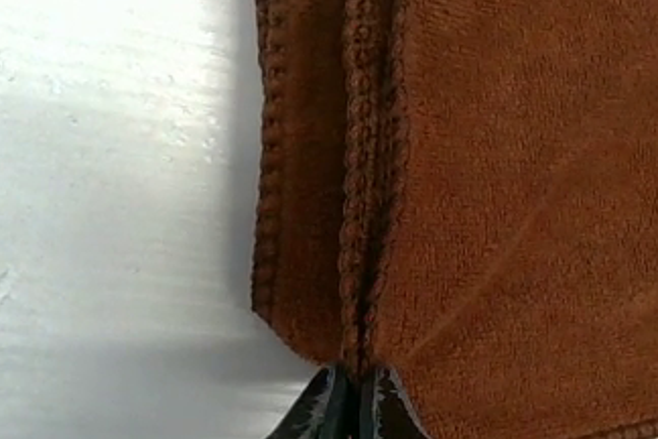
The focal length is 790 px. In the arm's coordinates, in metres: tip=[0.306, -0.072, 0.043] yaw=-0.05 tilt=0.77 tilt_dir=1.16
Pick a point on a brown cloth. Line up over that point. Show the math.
Brown cloth: pixel (654, 61)
Where the gripper would land: (324, 343)
Error right in the image ≈ 0.081 m
Error up in the image ≈ 0.063 m
Image right, in the arm's axes = (cos(yaw), sin(yaw)) = (cos(-0.05), sin(-0.05)) = (0.999, -0.050)
Image up, in the arm's axes = (-sin(yaw), cos(yaw)) = (0.050, 0.999)
Move = error right * image right + error up * image up = 0.081 * (0.999, -0.050) + 0.063 * (0.050, 0.999) = (0.084, 0.059) m
Target = tip + move = (0.306, -0.072) + (0.084, 0.059) = (0.390, -0.013) m
Distance to move = sqrt(0.084^2 + 0.059^2) = 0.103 m
Lined up before moving (within 0.02 m)? 0.103 >= 0.02, so no
